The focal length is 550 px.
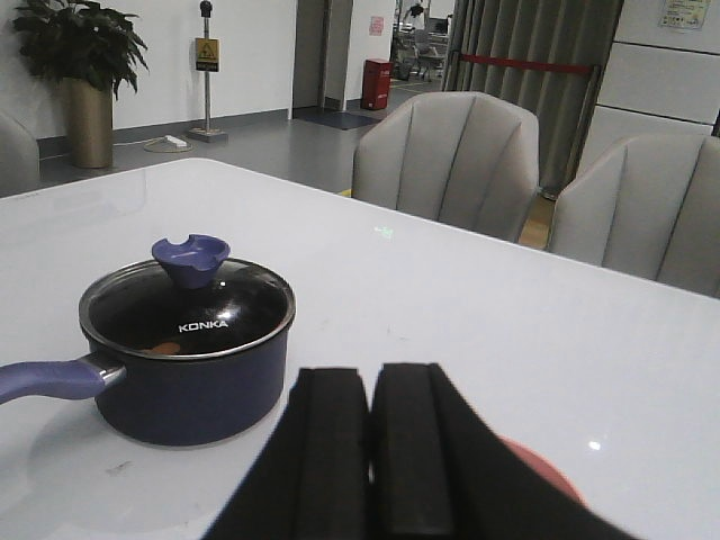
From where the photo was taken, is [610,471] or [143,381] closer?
[143,381]

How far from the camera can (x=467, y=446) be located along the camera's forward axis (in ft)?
0.340

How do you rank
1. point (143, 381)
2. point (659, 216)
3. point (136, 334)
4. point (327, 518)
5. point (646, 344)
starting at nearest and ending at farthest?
point (327, 518)
point (143, 381)
point (136, 334)
point (646, 344)
point (659, 216)

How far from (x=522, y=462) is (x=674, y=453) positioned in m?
0.493

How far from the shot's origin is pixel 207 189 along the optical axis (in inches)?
39.75

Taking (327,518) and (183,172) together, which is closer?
(327,518)

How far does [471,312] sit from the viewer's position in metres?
0.697

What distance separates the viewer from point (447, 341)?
62.7 cm

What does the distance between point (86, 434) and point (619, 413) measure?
479mm

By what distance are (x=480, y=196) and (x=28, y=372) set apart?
119.1 cm

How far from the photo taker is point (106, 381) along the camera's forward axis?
1.291 feet

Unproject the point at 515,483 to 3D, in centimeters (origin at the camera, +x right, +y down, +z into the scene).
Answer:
(2.6, 3.7, 9.1)

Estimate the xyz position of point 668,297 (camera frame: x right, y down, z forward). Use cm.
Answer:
(44.4, 5.8, 79.6)

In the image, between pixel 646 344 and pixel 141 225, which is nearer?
pixel 646 344

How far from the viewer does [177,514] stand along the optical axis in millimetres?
382

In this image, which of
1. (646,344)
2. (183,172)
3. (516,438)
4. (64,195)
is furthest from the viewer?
(183,172)

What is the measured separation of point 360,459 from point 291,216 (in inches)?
33.23

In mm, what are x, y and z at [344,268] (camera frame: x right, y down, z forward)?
(-17, 16, 774)

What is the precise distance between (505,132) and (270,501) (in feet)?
4.519

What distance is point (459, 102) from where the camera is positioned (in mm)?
1446

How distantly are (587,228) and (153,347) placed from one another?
40.91 inches

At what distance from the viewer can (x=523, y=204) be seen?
4.171 ft

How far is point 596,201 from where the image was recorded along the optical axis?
1.221 metres
